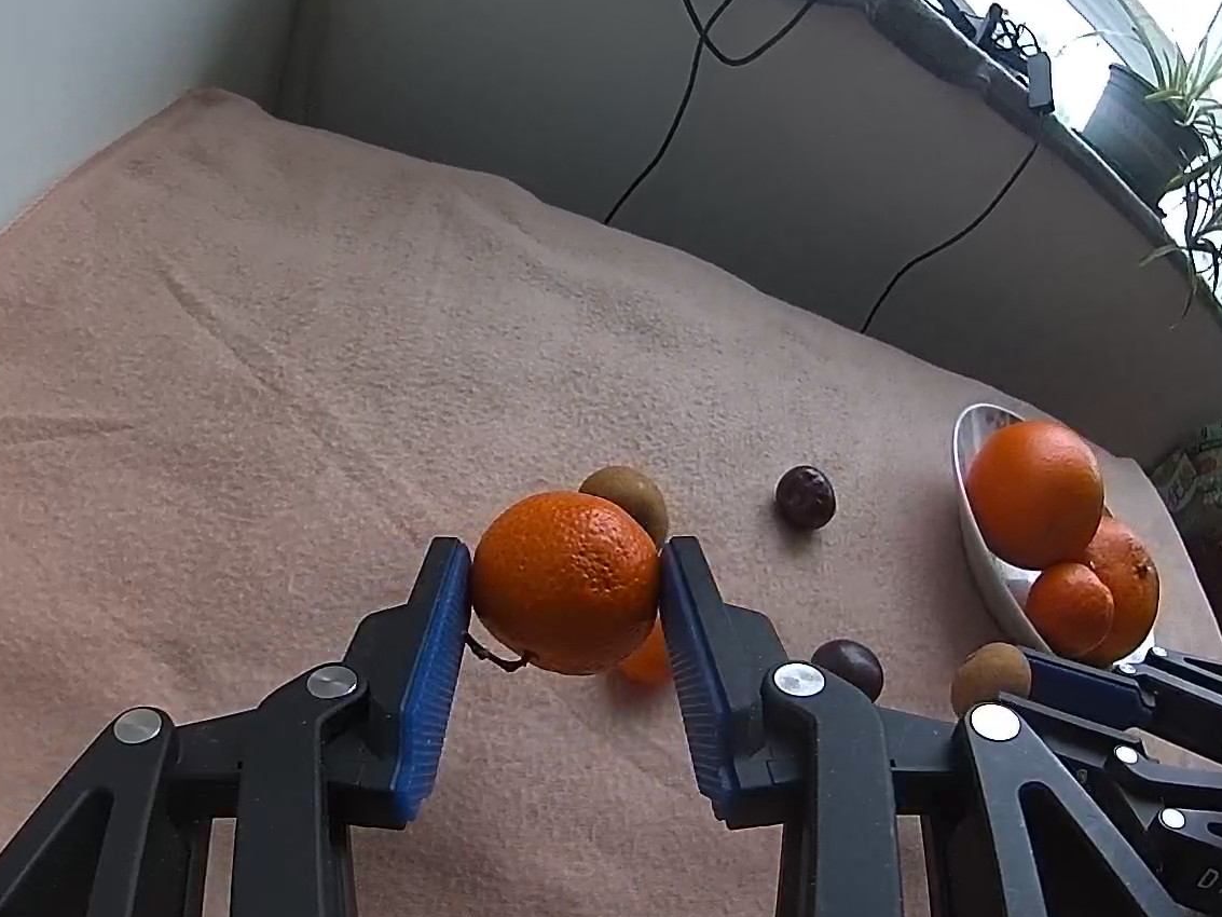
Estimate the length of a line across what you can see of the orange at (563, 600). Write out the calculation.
Actual span: about 3.3 cm
Edges: (556, 672), (574, 491)
Apparent span = sqrt((574 - 556)^2 + (672 - 491)^2) = 182 px
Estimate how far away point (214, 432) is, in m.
0.171
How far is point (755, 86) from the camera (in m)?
0.408
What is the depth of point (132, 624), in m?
0.124
